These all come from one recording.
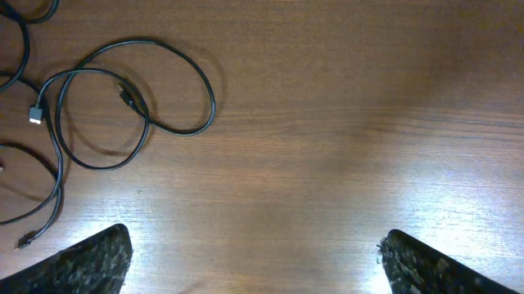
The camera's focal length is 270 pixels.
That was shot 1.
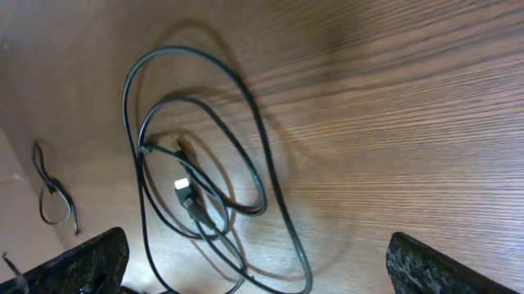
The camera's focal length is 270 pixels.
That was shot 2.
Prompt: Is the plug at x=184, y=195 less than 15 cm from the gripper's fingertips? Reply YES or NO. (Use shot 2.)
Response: NO

